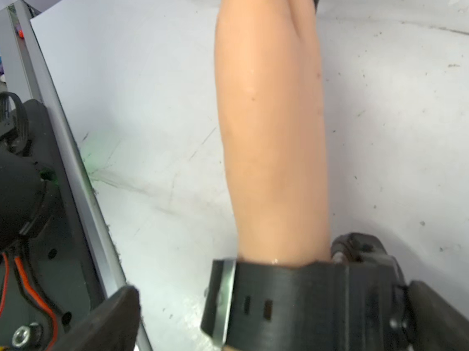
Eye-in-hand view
The separation between the fingertips and the black watch strap located at column 335, row 318 measures 0.026 m.
